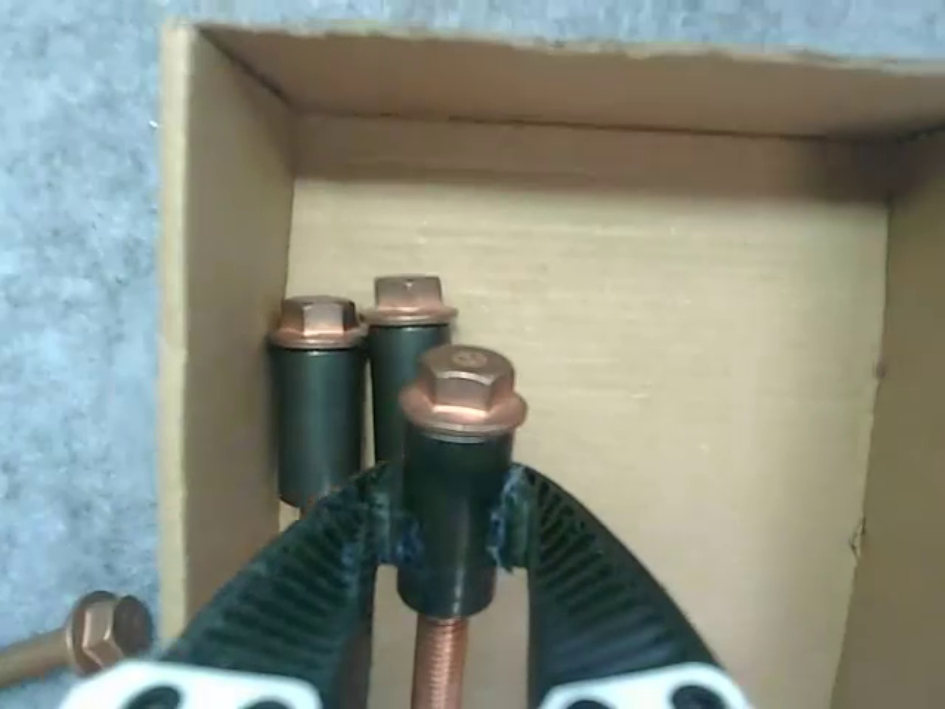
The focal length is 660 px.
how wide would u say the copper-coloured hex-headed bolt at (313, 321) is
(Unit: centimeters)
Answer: 1.1 cm.
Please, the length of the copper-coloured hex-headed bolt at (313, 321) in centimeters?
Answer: 1.7 cm.
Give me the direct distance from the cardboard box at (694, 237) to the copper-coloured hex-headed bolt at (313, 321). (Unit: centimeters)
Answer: 8.9 cm.
